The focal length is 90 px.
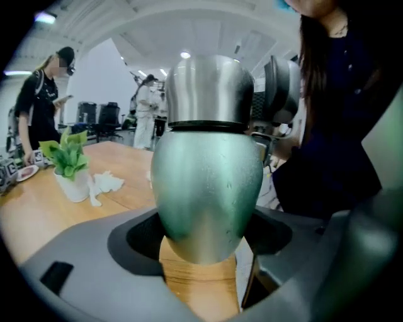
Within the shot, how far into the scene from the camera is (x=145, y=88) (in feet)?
4.00

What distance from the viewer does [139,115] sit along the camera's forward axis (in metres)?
1.49

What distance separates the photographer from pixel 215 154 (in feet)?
0.14
